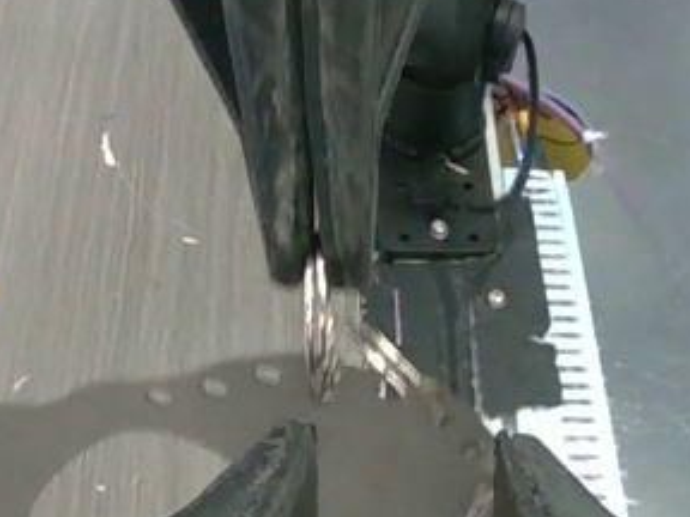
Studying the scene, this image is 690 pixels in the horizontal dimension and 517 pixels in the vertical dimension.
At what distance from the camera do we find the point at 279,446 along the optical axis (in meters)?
0.13

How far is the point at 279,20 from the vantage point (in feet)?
0.42

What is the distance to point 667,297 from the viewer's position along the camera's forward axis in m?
0.58

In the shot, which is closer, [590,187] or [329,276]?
[329,276]

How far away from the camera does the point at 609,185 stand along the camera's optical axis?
2.094 ft

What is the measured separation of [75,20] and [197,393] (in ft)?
1.02

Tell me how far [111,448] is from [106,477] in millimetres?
16

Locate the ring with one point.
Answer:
[327,326]

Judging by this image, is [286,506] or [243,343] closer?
[286,506]

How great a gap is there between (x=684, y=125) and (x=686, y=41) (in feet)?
0.29

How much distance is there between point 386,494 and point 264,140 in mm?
380

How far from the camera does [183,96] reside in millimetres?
680

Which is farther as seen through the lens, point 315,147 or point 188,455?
point 188,455

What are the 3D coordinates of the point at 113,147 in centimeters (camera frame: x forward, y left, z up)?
(64.9, 14.0, 6.7)

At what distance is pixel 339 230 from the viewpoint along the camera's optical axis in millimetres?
135

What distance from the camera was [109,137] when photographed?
65.5 cm

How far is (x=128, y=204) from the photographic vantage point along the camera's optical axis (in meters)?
0.62

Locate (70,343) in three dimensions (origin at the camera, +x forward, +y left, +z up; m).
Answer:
(0.558, 0.144, -0.046)
